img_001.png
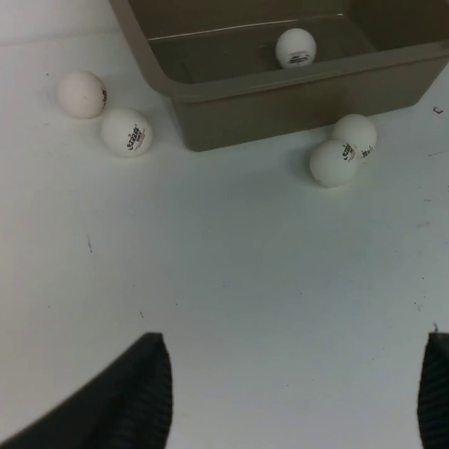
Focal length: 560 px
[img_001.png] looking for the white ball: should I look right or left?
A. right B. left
B
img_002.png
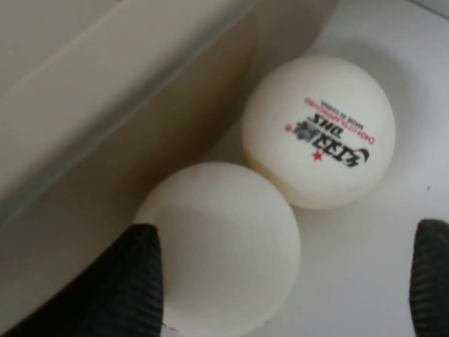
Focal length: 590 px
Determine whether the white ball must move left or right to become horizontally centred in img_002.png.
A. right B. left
B
